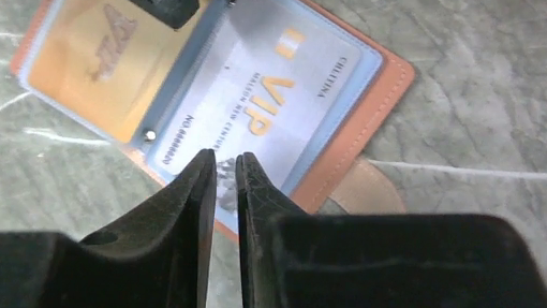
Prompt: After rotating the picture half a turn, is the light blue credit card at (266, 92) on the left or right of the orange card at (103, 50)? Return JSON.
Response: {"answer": "left"}

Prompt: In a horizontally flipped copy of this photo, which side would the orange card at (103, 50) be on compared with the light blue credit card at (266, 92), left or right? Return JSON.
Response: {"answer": "right"}

